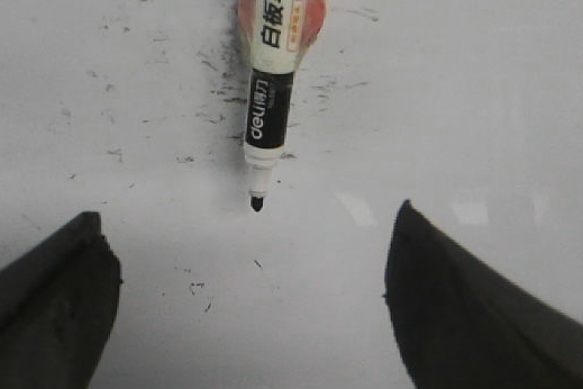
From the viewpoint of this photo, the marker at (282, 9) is 0.17 m away.
